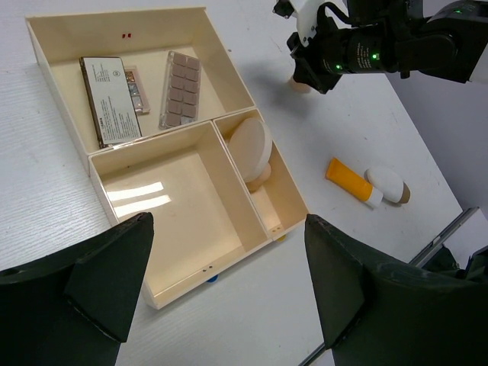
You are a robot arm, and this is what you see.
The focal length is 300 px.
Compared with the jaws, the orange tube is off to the right.
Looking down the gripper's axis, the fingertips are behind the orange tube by 26 centimeters.
